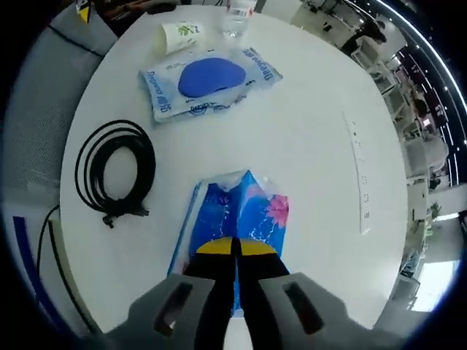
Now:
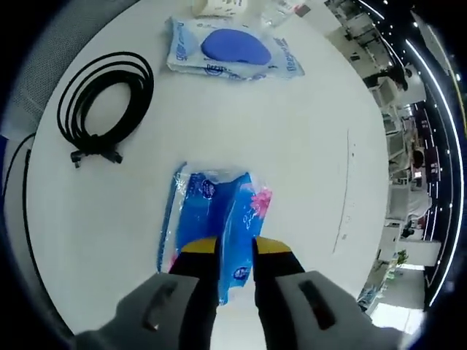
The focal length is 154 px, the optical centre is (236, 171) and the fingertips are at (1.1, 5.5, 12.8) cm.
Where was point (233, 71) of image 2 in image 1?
[215, 103]
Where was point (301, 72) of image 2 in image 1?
[279, 77]
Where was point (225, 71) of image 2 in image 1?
[209, 106]
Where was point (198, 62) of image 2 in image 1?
[182, 107]
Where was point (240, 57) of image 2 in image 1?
[217, 86]
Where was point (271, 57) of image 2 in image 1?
[245, 73]
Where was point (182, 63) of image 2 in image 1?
[168, 114]
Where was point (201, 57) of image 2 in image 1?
[182, 101]
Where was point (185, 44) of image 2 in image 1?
[164, 92]
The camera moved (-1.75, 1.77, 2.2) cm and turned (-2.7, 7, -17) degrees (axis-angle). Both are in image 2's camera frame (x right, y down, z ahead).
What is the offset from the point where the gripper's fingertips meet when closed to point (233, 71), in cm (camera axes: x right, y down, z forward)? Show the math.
In image 1: (215, 103)
Lens distortion: too large to triangulate
Depth ≈ 17.1 cm
Right of the camera ≈ -0.4 cm
Down from the camera ≈ -13.1 cm
Offset = (right, down, depth) - fingertips = (-0.4, -13.1, 17.1) - (1.1, 5.5, 12.8) = (-1.5, -18.6, 4.3) cm
Would closing now pinch that exact spot? no
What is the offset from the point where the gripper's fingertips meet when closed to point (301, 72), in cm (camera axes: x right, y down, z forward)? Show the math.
In image 1: (279, 77)
Lens distortion: too large to triangulate
Depth ≈ 20.4 cm
Right of the camera ≈ 11.2 cm
Down from the camera ≈ -16.9 cm
Offset = (right, down, depth) - fingertips = (11.2, -16.9, 20.4) - (1.1, 5.5, 12.8) = (10.1, -22.4, 7.6) cm
Would closing now pinch that exact spot? no
